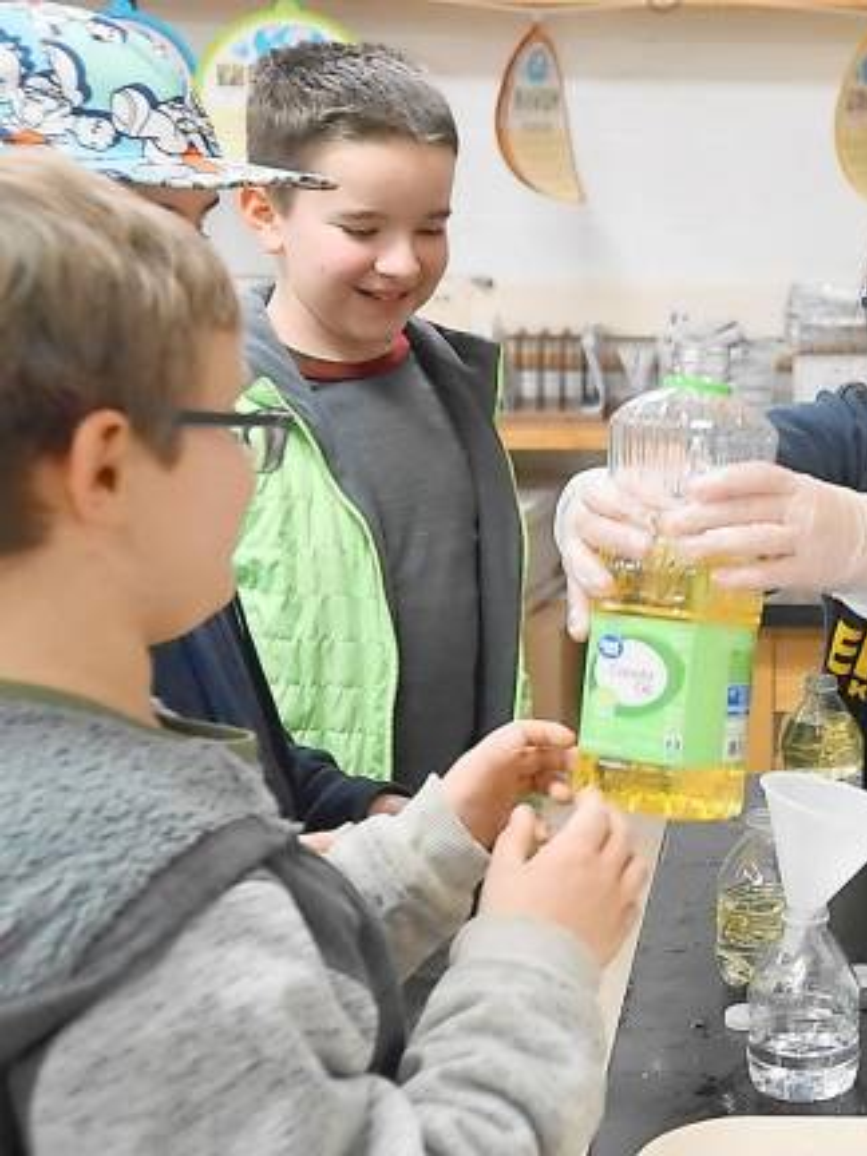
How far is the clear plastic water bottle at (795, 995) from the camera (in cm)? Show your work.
Edge pixels: (803, 911), (801, 1104)
Real size ≈ 13.5 cm
Size in the image = √((803 − 801)² + (1104 − 911)²) = 193 px
Focal length ≈ 1660 px
Distance from the camera = focal length × real size ÷ size in the image = 1660 × 13.5 ÷ 193 = 116.1 cm
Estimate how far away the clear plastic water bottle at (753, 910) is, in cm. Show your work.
Edge pixels: (750, 808), (749, 983)
Real size ≈ 14.4 cm
Size in the image = √((750 − 749)² + (983 − 808)²) = 175 px
Distance from the camera = focal length × real size ÷ size in the image = 1660 × 14.4 ÷ 175 = 136.6 cm
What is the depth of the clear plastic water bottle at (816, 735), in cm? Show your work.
Edge pixels: (822, 671), (822, 774)
Real size ≈ 9.8 cm
Size in the image = 774 − 671 = 103 px
Distance from the camera = focal length × real size ÷ size in the image = 1660 × 9.8 ÷ 103 = 157.9 cm
